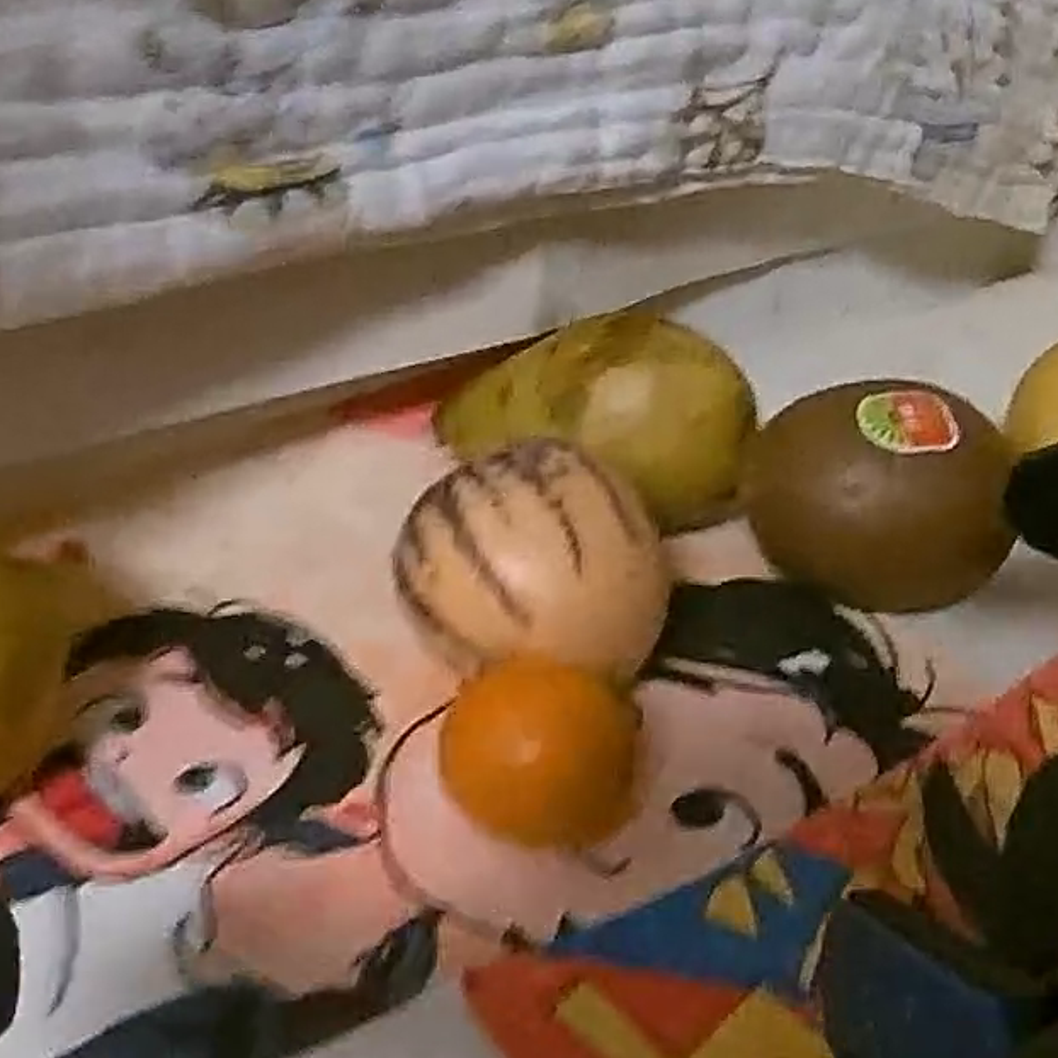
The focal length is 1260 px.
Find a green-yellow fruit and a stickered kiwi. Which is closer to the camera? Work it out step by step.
Green-yellow fruit: at (606, 403), depth ≈ 27.4 cm
Stickered kiwi: at (887, 497), depth ≈ 24.8 cm
Comparison: 24.8 < 27.4
Closer to the camera: stickered kiwi
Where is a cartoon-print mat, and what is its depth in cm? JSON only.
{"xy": [240, 948], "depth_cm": 21.0}
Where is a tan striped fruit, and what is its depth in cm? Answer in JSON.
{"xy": [533, 557], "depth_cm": 23.1}
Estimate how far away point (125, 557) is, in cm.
29.1
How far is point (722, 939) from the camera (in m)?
0.204
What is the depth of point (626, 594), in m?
0.234
